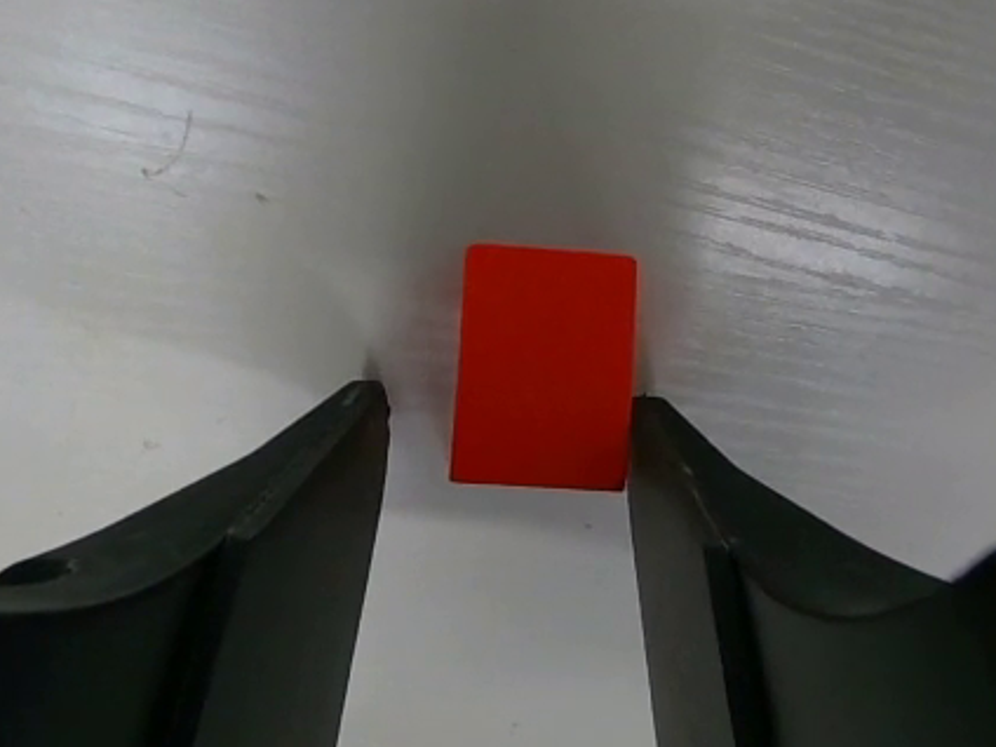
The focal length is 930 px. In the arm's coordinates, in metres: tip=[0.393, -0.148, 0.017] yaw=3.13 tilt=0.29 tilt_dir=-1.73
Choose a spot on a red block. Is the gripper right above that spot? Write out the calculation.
Red block: at (550, 313)
Going straight down, the gripper lands at: (500, 407)
Offset right in the image ≈ 0.008 m
Offset up in the image ≈ 0.021 m
Image right, in the arm's axes = (cos(yaw), sin(yaw)) = (cos(3.13), sin(3.13)) = (-1.000, 0.012)
Image up, in the arm's axes = (-sin(yaw), cos(yaw)) = (-0.012, -1.000)
Move = offset right · image right + offset up · image up = 0.008 · (-1.000, 0.012) + 0.021 · (-0.012, -1.000) = (-0.008, -0.021) m
Goal = tip + move = (0.393, -0.148) + (-0.008, -0.021) = (0.385, -0.169) m
Distance to move = √((-0.008)² + (-0.021)²) = 0.022 m
Lined up (within 0.02 m)? 0.022 ≥ 0.02, so no
